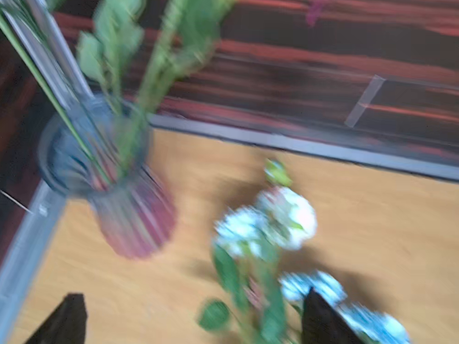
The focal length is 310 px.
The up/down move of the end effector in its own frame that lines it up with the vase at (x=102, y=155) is 63 millimetres down.
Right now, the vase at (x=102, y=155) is 214 millimetres from the gripper tips.
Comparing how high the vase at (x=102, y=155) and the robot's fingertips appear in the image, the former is higher.
